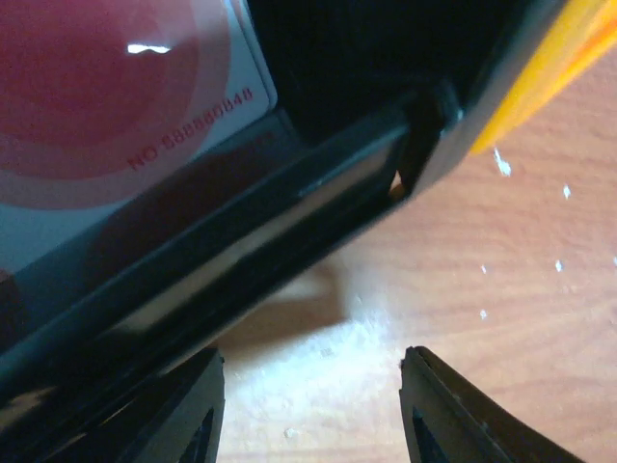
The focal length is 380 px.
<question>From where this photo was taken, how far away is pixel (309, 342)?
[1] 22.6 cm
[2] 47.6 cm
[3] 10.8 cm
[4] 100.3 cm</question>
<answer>[3]</answer>
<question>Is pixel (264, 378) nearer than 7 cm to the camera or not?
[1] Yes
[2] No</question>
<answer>[2]</answer>
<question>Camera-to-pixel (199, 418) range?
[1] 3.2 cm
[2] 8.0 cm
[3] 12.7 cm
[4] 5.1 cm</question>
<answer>[2]</answer>
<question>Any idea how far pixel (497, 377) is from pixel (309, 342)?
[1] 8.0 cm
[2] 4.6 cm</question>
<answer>[1]</answer>
